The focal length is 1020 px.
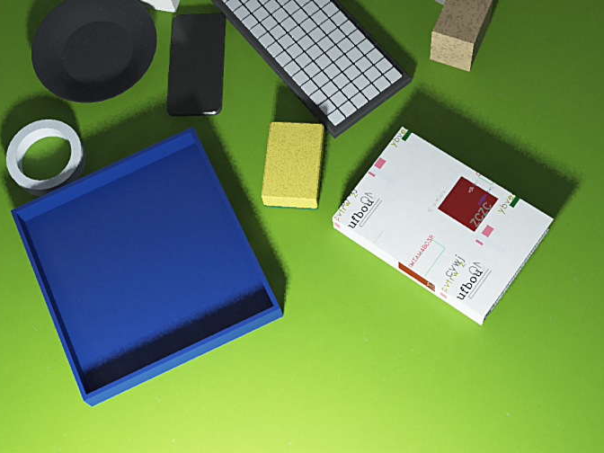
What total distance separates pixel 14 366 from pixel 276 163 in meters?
0.42

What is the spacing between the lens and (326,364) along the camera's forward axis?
123.0 cm

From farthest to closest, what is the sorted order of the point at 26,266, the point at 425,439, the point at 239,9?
1. the point at 239,9
2. the point at 26,266
3. the point at 425,439

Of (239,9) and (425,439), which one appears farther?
(239,9)

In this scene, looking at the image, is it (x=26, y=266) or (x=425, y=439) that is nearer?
(x=425, y=439)

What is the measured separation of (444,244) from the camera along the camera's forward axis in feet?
4.05

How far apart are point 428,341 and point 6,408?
0.52 m

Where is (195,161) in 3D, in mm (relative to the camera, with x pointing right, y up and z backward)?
(-140, 86, -1336)

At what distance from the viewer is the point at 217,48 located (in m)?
1.39

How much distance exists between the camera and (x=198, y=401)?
4.023ft

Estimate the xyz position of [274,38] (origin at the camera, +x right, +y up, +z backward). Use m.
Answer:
(-0.037, 0.255, -1.378)

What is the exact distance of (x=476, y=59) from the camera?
1357 mm

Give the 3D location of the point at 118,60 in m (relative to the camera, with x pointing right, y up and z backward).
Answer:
(-0.254, 0.229, -1.398)

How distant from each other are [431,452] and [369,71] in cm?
49.7

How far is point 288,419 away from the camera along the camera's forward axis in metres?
1.21

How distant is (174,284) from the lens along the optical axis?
1278 mm

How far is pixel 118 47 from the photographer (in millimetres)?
1406

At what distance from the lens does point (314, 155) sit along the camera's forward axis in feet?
4.23

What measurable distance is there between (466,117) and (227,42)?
341 millimetres

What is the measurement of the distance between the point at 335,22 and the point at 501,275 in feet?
1.36

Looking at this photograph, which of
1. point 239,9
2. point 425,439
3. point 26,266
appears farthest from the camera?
point 239,9

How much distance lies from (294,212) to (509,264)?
27.6 cm

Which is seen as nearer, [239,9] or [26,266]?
[26,266]
